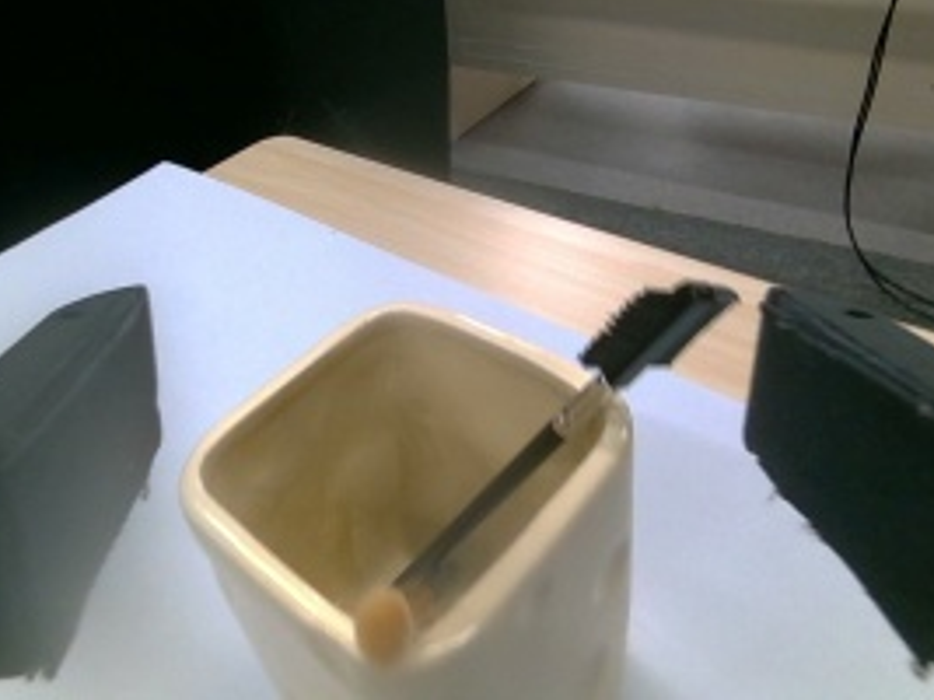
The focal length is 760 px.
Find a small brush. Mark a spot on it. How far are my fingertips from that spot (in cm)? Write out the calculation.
Where the fingertips would meet: pixel (446, 321), depth ~ 11.2 cm
Small brush: pixel (659, 323), depth ~ 14.2 cm
Forward = object depth - fingertip depth = 14.2 - 11.2 = 3.0 cm
Right of the fingertips ~ 4.2 cm
Down from the fingertips ~ 0.2 cm
Straight-line distance = sqrt(forward**2 + right**2 + down**2) = sqrt(3.0**2 + 4.2**2 + 0.2**2) = 5.2 cm
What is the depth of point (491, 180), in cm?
176.2
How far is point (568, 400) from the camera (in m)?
0.176
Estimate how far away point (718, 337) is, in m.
0.355
